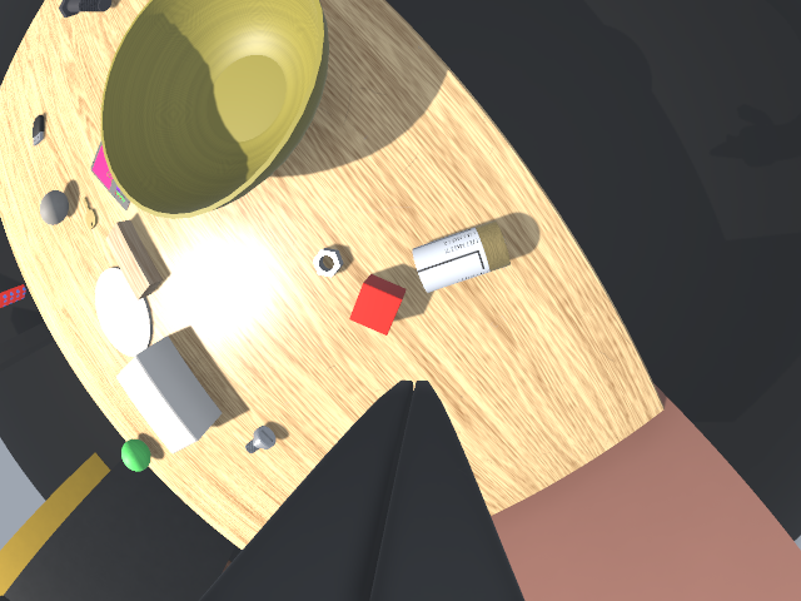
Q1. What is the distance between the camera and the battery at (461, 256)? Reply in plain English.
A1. 23.3 centimetres from the camera.

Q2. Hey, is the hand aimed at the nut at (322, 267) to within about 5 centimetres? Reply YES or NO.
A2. NO

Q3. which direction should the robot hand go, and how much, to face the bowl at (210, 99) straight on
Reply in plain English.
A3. I'd say 18.5 centimetres to the left and 15.3 centimetres up.

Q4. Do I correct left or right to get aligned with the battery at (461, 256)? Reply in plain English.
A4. Right.

